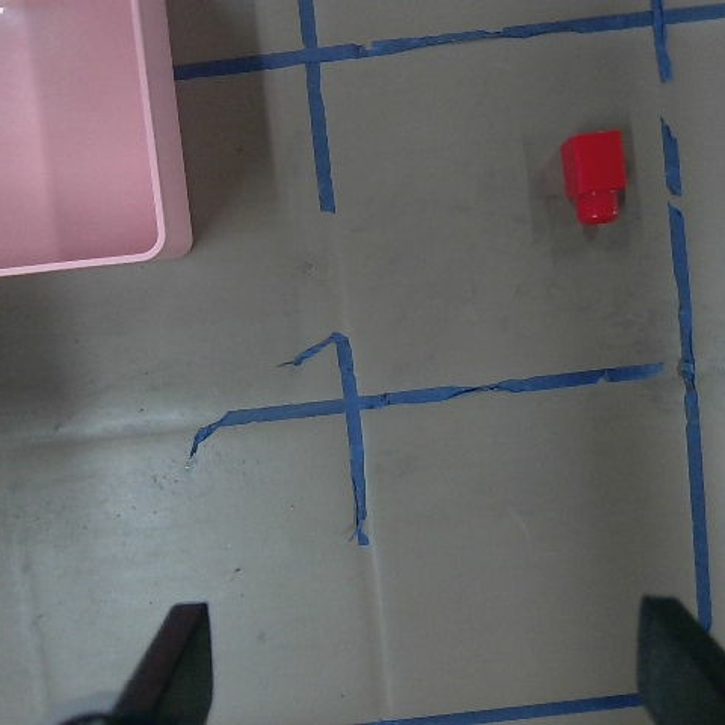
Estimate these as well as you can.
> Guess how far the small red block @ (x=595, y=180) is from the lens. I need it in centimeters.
Close to 44.9 cm.
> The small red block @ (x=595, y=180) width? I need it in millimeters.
36 mm wide.
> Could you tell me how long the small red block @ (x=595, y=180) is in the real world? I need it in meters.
It comes to about 0.057 m.
